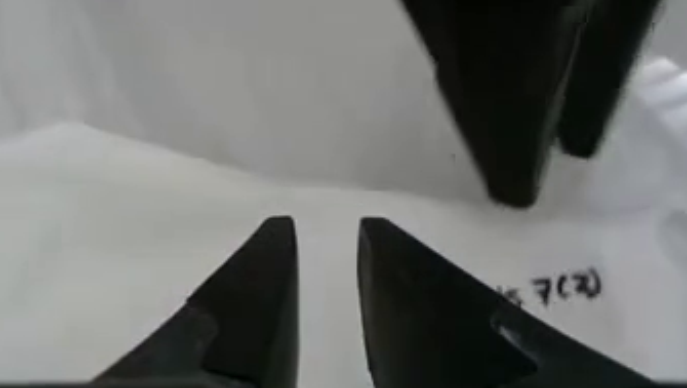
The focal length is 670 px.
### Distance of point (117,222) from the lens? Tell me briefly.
The scene depth at point (117,222) is 22.7 cm.

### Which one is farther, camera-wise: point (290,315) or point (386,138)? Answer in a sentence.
Depth comparison of point (290,315) and point (386,138): the farther is point (386,138).

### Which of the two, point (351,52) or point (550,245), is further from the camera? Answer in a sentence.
Ranking point (351,52) and point (550,245) by depth, the farther comes out as point (351,52).

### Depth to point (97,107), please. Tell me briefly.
Point (97,107) has a depth from the camera of 25.6 cm.

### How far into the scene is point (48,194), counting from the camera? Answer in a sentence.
The distance between the camera and point (48,194) comes out to 23.1 cm.

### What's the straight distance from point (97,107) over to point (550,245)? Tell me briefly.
The Euclidean distance from point (97,107) to point (550,245) measures 17.7 cm.

